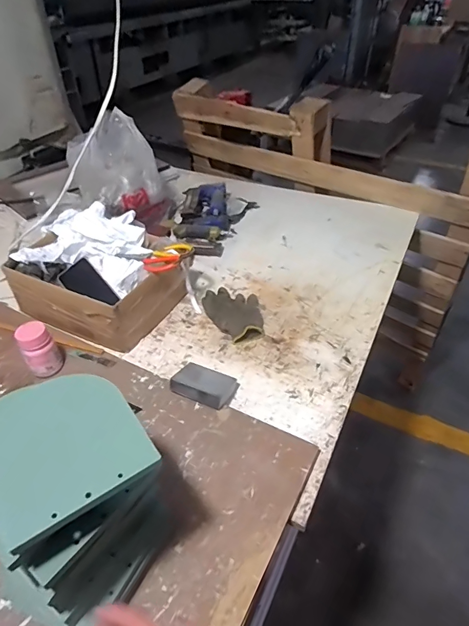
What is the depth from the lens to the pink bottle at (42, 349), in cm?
72.7
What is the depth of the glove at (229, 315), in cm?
87.1
